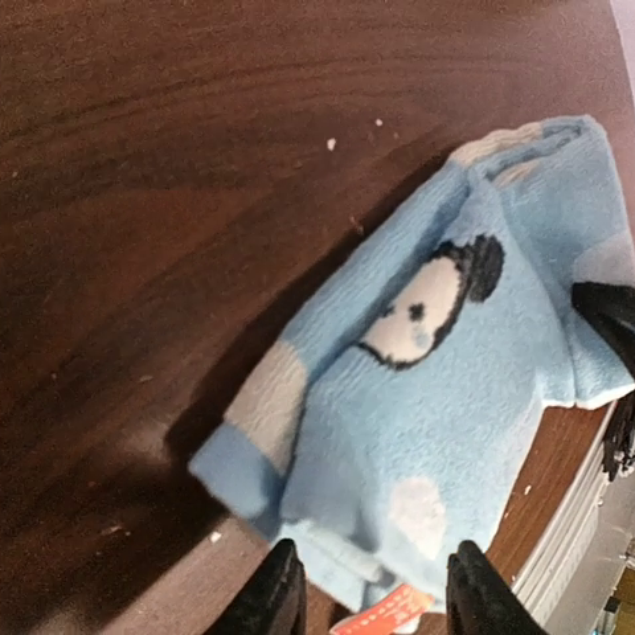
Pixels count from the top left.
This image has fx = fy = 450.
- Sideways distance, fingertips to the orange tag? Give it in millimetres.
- Right: 10 mm
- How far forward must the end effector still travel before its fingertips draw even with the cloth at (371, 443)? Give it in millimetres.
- 25 mm
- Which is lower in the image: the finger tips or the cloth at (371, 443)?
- The finger tips
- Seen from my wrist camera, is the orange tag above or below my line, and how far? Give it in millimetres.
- Down: 53 mm
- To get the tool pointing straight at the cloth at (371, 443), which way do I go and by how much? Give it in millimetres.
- Left: 2 mm and up: 15 mm
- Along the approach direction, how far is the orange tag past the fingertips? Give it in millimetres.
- 20 mm
